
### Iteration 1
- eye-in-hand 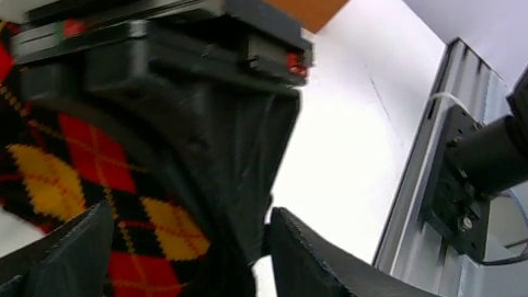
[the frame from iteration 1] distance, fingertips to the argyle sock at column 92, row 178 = 9.4 centimeters.

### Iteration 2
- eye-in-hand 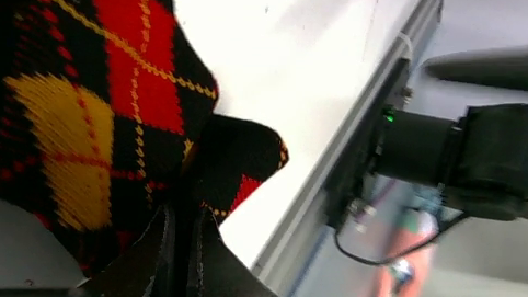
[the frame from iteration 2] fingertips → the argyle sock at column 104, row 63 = 6.2 centimeters.
